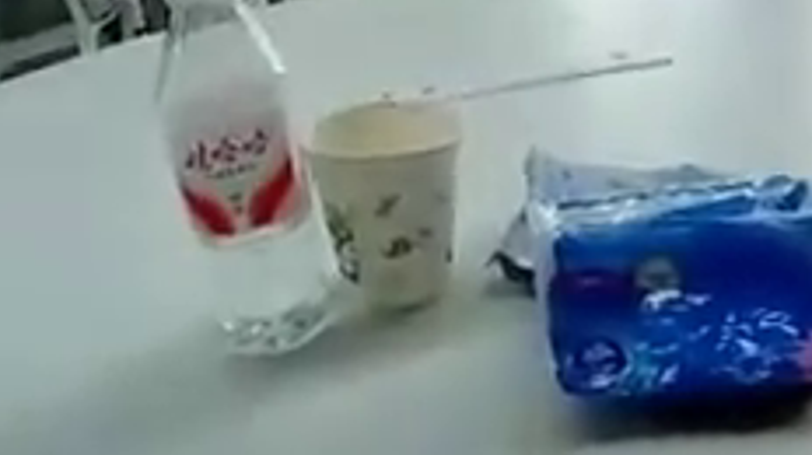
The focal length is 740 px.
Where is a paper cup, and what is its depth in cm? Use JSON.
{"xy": [390, 197], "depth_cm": 30.1}
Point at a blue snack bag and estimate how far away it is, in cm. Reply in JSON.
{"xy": [705, 292], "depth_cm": 28.5}
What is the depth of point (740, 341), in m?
0.271
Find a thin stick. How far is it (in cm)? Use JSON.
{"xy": [554, 78], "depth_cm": 60.9}
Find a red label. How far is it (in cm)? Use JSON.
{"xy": [229, 169], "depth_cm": 26.1}
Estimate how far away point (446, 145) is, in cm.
29.8
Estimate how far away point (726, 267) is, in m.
0.285
